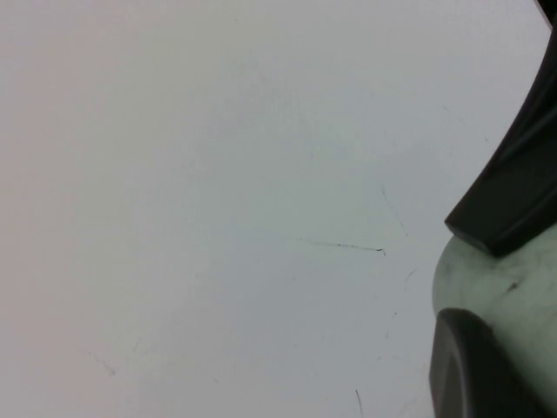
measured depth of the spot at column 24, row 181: 17.2 in.
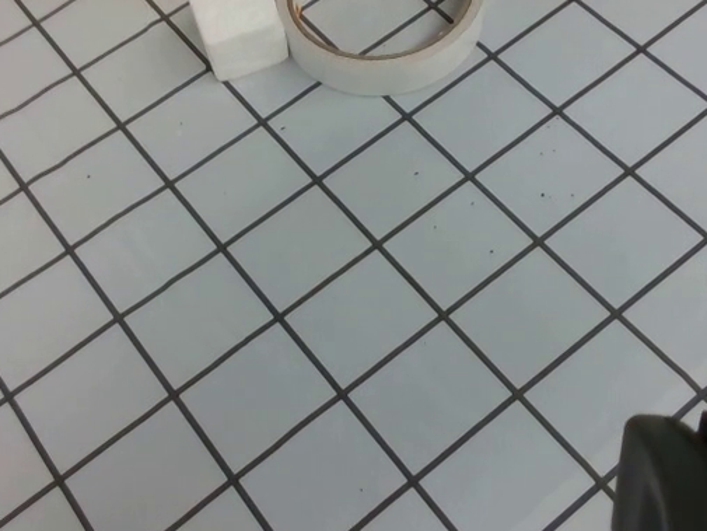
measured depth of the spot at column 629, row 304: 12.4 in.
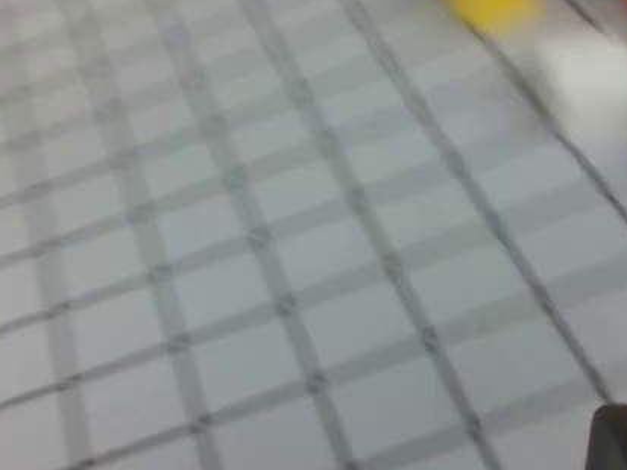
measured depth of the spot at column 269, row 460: 13.7 in.
